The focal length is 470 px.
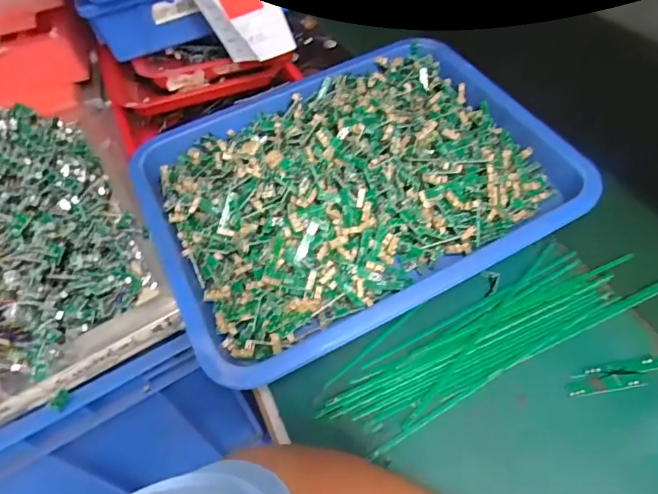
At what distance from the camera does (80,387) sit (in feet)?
1.488

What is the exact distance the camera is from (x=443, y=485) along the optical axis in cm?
36.9

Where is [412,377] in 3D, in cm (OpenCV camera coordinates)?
(7.6, 11.9, 42.2)

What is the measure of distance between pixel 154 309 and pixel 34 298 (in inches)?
4.02

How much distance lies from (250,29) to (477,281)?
368mm

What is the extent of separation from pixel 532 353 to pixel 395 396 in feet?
0.434

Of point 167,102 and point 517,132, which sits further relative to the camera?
point 167,102

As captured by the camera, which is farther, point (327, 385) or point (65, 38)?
point (65, 38)

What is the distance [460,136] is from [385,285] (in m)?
0.203

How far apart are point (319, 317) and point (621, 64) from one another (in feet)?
2.315

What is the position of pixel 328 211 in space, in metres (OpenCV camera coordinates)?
(0.000, -0.036, 0.469)

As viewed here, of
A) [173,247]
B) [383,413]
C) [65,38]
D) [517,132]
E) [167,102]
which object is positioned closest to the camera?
[383,413]

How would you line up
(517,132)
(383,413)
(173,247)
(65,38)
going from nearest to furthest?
(383,413), (173,247), (517,132), (65,38)

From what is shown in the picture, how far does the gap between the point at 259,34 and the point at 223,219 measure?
0.706 ft

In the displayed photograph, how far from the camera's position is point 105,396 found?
470mm

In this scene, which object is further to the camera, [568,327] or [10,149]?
[10,149]

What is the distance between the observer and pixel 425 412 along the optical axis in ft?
1.319

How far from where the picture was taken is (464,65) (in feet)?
1.975

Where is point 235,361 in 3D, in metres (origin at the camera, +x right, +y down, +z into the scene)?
(-0.085, 0.104, 0.424)

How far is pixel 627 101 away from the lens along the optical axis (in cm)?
78.7

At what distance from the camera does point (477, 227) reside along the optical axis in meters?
0.463

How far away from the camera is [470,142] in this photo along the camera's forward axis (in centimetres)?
52.2

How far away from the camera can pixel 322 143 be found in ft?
1.671
